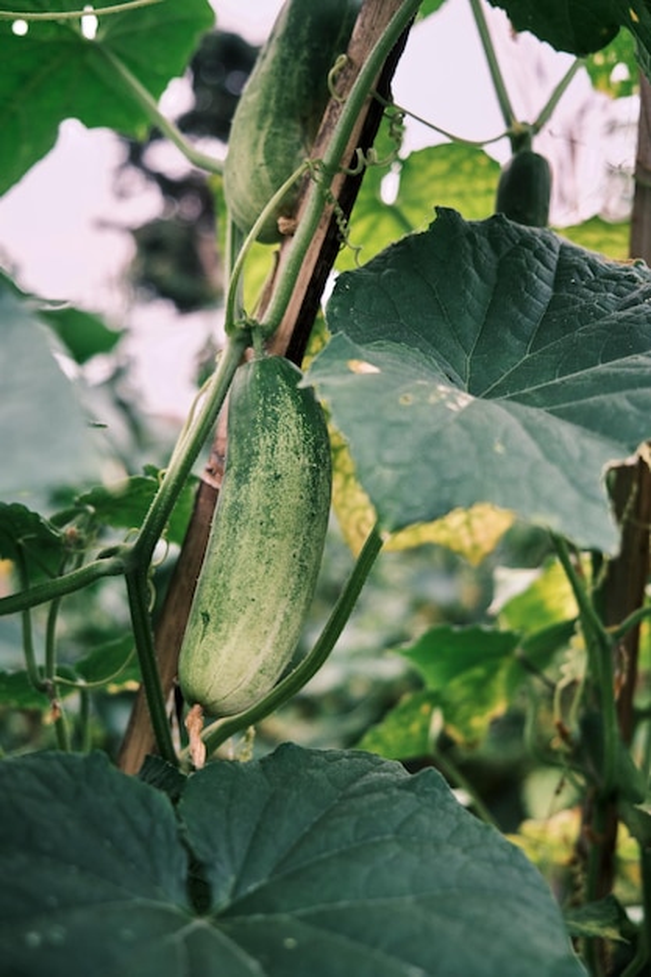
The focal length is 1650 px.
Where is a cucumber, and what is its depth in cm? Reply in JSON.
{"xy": [259, 540], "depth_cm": 71.5}
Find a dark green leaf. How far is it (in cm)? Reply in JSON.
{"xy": [364, 874], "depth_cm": 63.5}
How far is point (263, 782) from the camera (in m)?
0.692
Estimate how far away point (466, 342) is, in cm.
76.5
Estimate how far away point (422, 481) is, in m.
0.614
